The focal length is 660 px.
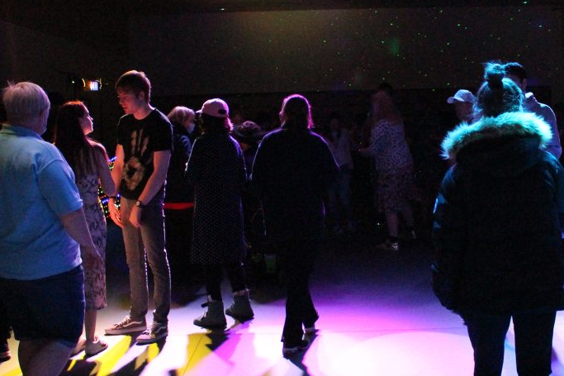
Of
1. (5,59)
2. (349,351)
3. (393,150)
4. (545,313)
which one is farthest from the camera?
(5,59)

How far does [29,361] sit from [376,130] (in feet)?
15.3

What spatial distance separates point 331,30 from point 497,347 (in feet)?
32.9

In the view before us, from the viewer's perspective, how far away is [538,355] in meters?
2.19

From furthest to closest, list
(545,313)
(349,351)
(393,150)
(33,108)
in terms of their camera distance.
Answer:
(393,150) > (349,351) > (33,108) > (545,313)

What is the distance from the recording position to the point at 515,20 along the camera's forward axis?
11621 millimetres

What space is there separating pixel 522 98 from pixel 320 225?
161 cm

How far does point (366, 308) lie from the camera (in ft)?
15.1

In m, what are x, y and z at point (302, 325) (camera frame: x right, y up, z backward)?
(0.13, -0.84, -4.07)

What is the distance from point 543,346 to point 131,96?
2.58m

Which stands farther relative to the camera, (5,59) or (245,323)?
(5,59)

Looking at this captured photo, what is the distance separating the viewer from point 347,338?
3.96m

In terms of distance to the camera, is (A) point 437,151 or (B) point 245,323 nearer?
(B) point 245,323

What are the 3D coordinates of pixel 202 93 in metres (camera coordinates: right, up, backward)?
(-1.43, 1.71, -11.94)

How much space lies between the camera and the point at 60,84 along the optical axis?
10010 millimetres

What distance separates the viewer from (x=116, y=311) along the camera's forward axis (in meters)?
4.79

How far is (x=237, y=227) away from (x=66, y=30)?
7.27 metres

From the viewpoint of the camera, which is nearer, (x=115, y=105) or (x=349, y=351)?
(x=349, y=351)

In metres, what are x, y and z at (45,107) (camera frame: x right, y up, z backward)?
(-0.98, 0.33, -2.76)

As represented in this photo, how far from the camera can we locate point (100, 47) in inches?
478

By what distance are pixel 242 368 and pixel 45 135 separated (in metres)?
1.85

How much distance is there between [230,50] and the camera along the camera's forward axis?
11.9m

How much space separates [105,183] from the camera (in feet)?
11.8
